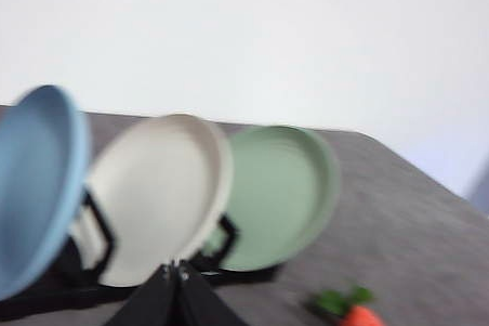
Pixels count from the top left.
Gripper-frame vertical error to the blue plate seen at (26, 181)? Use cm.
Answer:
down: 9.7 cm
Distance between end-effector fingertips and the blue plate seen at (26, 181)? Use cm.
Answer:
~36.7 cm
